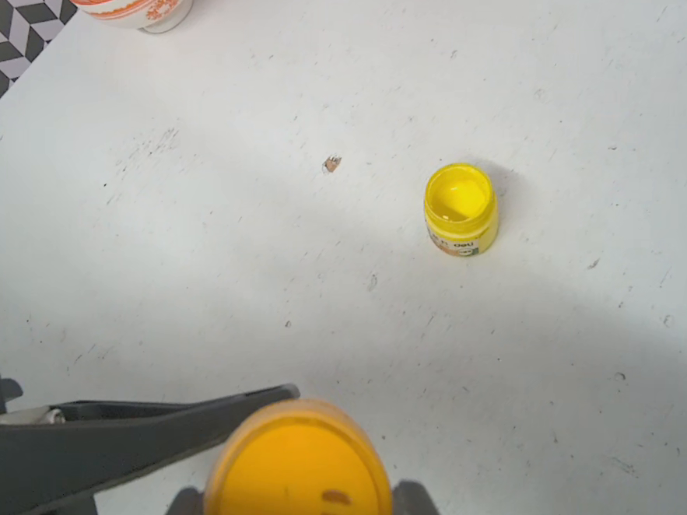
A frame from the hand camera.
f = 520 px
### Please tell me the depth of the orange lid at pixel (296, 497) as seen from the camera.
Roughly 9.4 cm from the viewpoint.

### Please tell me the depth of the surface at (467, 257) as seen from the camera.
Roughly 27.2 cm from the viewpoint.

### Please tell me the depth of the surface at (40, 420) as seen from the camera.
Roughly 10.9 cm from the viewpoint.

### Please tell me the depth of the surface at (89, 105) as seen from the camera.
Roughly 38.5 cm from the viewpoint.

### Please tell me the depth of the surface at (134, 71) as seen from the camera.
Roughly 38.9 cm from the viewpoint.

